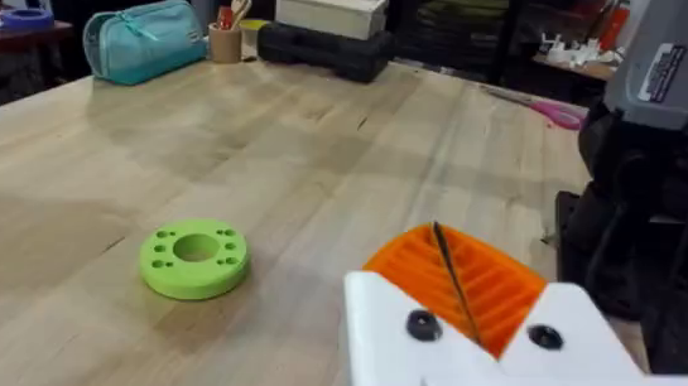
How far is the teal pouch from me, looking through this camera in cm? No need to be exact. From where the picture was taken, the teal pouch is about 72 centimetres away.
Work out how long the teal pouch is. (in cm) No need to be exact. Along its longest axis, the teal pouch measures 21 centimetres.
What gripper opening do I need for the teal pouch in cm? No need to be exact. Measured across, the teal pouch comes to 12 centimetres.
